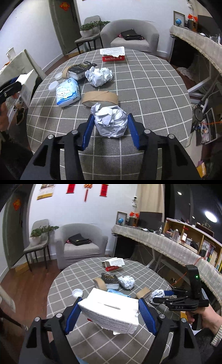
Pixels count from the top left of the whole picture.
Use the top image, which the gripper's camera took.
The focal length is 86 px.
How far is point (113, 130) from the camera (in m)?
0.101
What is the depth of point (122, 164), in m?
0.089
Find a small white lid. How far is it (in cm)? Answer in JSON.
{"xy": [58, 75], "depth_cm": 24.9}
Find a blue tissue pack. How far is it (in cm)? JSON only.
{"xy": [67, 92], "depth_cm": 18.0}
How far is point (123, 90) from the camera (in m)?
0.180
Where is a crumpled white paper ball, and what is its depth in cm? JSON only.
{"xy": [110, 124], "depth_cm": 9.7}
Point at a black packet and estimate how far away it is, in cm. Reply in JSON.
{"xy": [80, 69], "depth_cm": 20.6}
